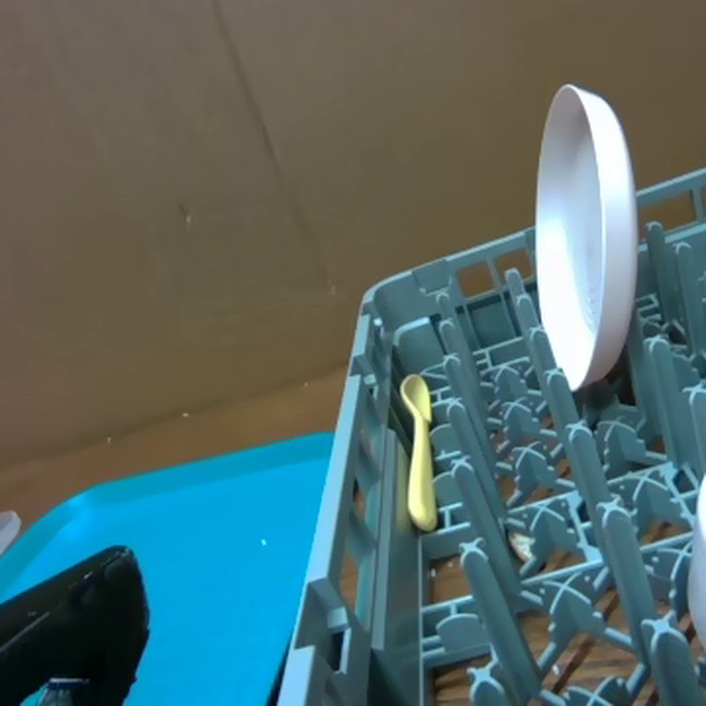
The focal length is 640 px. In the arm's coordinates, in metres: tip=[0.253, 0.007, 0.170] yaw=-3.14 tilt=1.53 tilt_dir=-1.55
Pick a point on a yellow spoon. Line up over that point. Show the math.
Yellow spoon: pixel (418, 455)
Going straight down, the gripper lands: below the picture
Error right in the picture ≈ -0.073 m
Error up in the picture ≈ 0.259 m
Picture right, in the arm's axes = (cos(yaw), sin(yaw)) = (cos(-3.14), sin(-3.14)) = (-1.000, -0.002)
Picture up, in the arm's axes = (-sin(yaw), cos(yaw)) = (0.002, -1.000)
Move = error right * picture right + error up * picture up = -0.073 * (-1.000, -0.002) + 0.259 * (0.002, -1.000) = (0.074, -0.259) m
Goal = tip + move = (0.253, 0.007) + (0.074, -0.259) = (0.327, -0.252) m
Length of the move = sqrt(0.074^2 + (-0.259)^2) = 0.269 m
Lined up already (within 0.02 m)? 0.269 >= 0.02, so no
